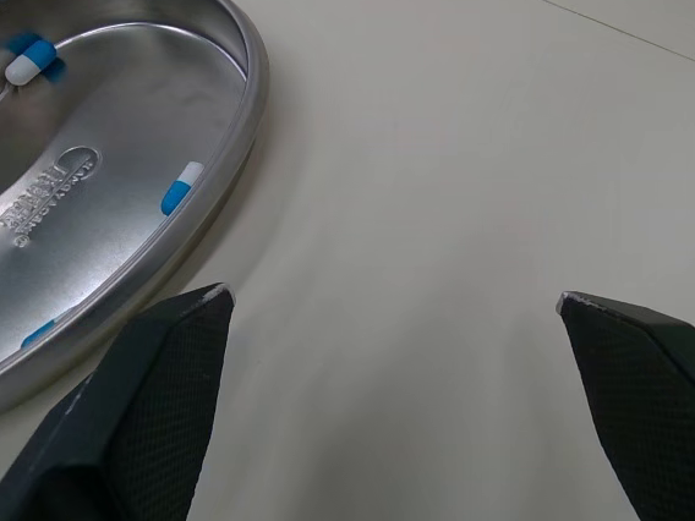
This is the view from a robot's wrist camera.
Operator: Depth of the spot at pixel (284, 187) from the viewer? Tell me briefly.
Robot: Estimated at 6 inches.
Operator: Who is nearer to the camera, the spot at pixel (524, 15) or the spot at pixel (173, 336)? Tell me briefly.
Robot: The spot at pixel (173, 336) is closer to the camera.
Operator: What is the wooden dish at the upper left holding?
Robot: The dish is shiny metal, not wooden, and it holds capsules.
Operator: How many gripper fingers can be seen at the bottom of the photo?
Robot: There are two gripper fingers in view.
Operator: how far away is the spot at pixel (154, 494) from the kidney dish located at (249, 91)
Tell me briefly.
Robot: Best guess: 5 inches.
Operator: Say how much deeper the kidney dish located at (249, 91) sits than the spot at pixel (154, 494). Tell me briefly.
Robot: It's 3 inches deeper.
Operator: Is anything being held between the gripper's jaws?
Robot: No, the space between the jaws is empty.
